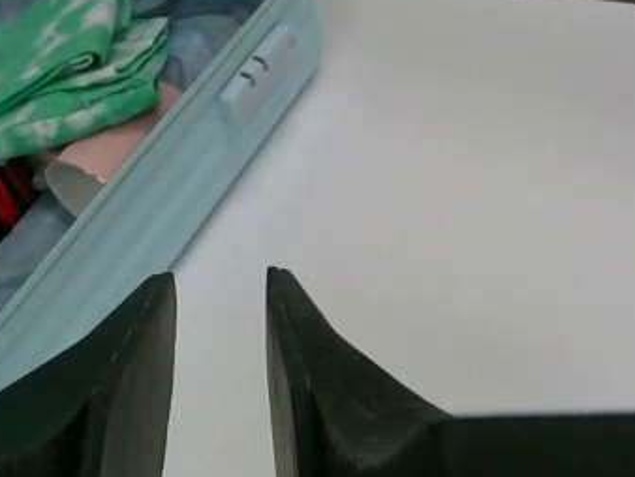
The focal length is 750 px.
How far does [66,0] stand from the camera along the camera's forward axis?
609 mm

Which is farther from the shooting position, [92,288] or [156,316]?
[92,288]

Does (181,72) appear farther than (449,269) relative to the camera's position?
Yes

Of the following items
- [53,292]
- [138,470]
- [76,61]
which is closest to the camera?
[138,470]

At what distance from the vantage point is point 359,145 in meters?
0.58

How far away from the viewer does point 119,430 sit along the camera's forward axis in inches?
3.52

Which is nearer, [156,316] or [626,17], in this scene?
[156,316]

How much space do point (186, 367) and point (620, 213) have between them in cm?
29.9

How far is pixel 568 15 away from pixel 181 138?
345 millimetres

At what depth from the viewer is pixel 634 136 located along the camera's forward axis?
1.747 ft

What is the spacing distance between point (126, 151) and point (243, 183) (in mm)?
101

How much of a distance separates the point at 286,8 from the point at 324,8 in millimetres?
161

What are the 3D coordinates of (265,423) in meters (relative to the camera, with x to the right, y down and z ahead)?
(-0.032, 0.111, 0.457)

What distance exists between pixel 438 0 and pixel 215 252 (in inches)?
12.19

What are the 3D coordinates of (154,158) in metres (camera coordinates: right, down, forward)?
(-0.102, -0.050, 0.458)

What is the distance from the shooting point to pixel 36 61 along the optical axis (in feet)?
1.76

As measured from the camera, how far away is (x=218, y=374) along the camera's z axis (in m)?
0.48

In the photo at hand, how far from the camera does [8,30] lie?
2.083ft

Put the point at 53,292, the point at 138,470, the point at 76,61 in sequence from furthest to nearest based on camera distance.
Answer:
the point at 76,61 → the point at 53,292 → the point at 138,470

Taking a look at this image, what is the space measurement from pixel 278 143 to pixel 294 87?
0.151 feet

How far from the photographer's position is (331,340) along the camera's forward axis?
0.346 ft

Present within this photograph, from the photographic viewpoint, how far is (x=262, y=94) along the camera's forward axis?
53.1 cm

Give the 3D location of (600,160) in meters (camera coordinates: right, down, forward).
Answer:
(0.193, -0.054, 0.526)
